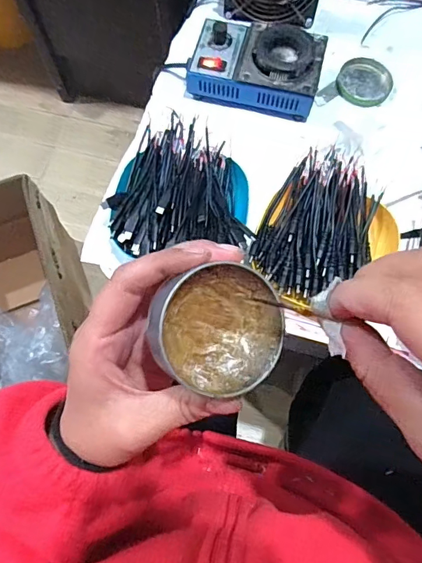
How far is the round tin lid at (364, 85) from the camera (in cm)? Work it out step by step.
Edge pixels: (335, 82), (393, 82)
Real span ≈ 7.2 cm
Span in the image = 393 − 335 = 58 px
Focal length ≈ 450 px
Depth = focal length × real span ÷ span in the image = 450 × 7.2 ÷ 58 = 55.9 cm
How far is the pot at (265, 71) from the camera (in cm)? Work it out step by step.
Edge pixels: (193, 51), (319, 79)
Real span ≈ 15.2 cm
Span in the image = √((319 − 193)² + (79 − 51)²) = 129 px
Depth = focal length × real span ÷ span in the image = 450 × 15.2 ÷ 129 = 53.0 cm
